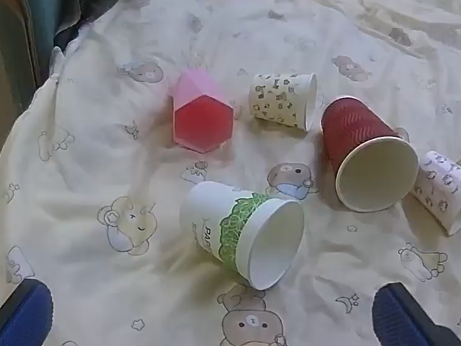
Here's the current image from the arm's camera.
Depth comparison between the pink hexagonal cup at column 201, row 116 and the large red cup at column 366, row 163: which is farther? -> The pink hexagonal cup.
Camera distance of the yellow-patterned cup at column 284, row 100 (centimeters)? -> About 41.5 centimeters.
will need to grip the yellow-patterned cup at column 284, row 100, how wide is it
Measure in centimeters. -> About 7.5 centimeters.
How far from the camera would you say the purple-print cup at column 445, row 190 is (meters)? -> About 0.324 meters.
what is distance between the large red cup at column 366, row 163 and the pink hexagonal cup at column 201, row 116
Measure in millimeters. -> About 169 millimeters.
